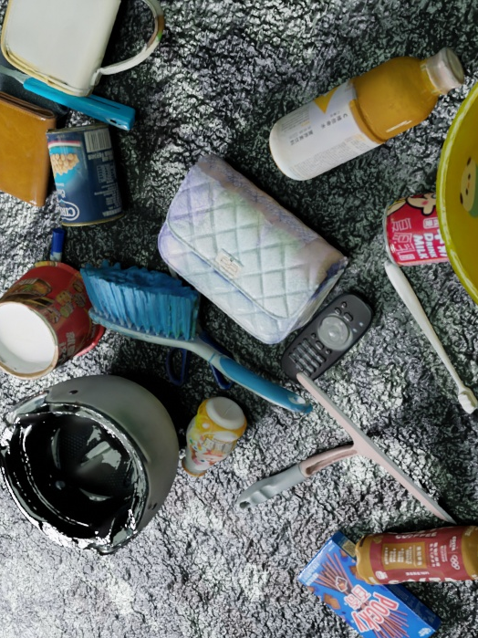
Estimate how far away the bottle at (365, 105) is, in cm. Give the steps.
Opposite edges: (275, 160), (460, 61)
True size across the view ≈ 19.9 cm
Size in the image = √((460 − 275)² + (160 − 61)²) = 210 px
Focal length ≈ 840 px
Distance from the camera = focal length × true size / size in the image = 840 × 19.9 / 210 = 79.6 cm
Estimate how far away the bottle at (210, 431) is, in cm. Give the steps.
Opposite edges: (232, 400), (191, 475)
True size across the view ≈ 10.6 cm
Size in the image = √((232 − 191)² + (475 − 400)²) = 85 px
Distance from the camera = focal length × true size / size in the image = 840 × 10.6 / 85 = 104.8 cm
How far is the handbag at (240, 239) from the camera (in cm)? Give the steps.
Opposite edges: (174, 195), (317, 308)
True size across the view ≈ 19.9 cm
Size in the image = √((317 − 174)² + (308 − 195)²) = 182 px
Distance from the camera = focal length × true size / size in the image = 840 × 19.9 / 182 = 91.8 cm
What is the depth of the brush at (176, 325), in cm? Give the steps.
Opposite edges: (90, 307), (312, 408)
True size across the view ≈ 28.8 cm
Size in the image = √((312 − 90)² + (408 − 307)²) = 244 px
Distance from the camera = focal length × true size / size in the image = 840 × 28.8 / 244 = 99.1 cm
